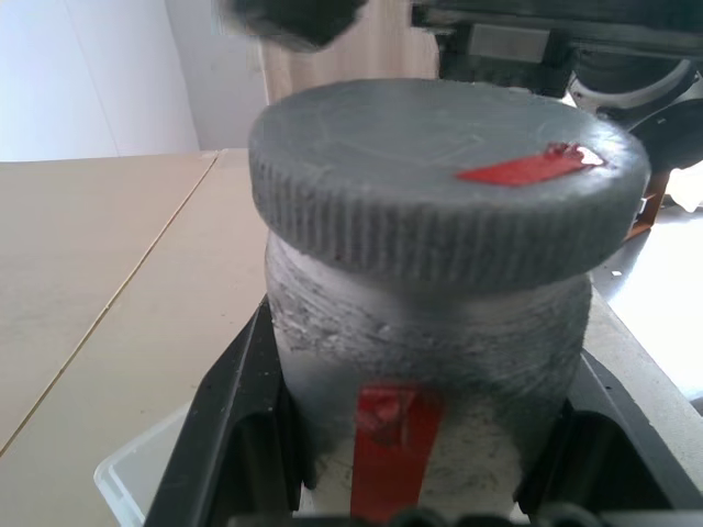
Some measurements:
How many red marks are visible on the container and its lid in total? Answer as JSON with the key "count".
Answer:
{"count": 2}
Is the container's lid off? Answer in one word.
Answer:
No
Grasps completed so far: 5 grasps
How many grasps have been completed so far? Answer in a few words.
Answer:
5 grasps
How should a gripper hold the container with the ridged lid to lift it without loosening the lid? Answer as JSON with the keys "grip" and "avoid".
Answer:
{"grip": "hold the body firmly from opposite sides, below the lid", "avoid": "twisting the lid"}
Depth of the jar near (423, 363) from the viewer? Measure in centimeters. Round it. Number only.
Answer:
5
